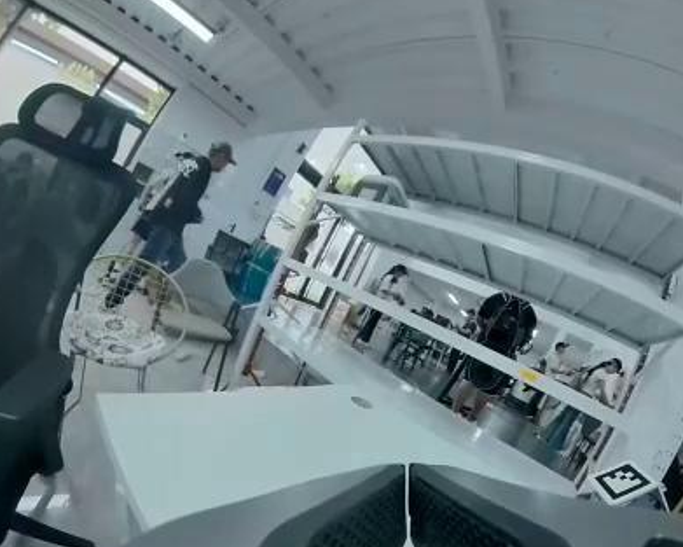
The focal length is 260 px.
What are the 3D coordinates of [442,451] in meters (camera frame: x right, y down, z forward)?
(0.212, 0.394, 0.469)

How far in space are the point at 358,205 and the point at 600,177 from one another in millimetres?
1121

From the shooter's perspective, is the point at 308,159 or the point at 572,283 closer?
the point at 572,283

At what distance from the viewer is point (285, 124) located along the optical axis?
3.91 metres

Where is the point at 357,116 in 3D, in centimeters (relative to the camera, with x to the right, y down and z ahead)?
(11.0, -177.7, 292.2)

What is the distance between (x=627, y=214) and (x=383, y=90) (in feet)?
8.37

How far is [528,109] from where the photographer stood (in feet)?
5.39

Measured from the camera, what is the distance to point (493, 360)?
0.78 metres

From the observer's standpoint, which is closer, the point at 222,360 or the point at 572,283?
the point at 572,283

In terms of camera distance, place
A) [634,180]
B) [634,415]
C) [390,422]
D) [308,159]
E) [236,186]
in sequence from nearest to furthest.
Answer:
[390,422] → [634,415] → [634,180] → [236,186] → [308,159]

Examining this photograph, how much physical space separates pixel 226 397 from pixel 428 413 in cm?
105.9

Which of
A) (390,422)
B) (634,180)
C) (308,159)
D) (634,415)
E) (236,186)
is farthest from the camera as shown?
(308,159)

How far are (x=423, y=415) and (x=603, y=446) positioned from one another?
1059mm

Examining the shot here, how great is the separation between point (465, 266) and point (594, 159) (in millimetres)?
1295

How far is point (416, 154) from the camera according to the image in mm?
1510

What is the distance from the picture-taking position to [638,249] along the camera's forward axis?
0.87 meters

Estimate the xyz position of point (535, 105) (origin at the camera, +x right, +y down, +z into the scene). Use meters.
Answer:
(1.367, -1.392, 1.602)

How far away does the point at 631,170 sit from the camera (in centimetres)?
115.2

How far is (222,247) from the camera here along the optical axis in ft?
15.40

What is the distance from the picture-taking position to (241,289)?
468.1cm

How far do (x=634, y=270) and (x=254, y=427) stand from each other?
6.388 ft

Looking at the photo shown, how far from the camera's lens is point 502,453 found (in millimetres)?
898

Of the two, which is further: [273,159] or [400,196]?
[273,159]
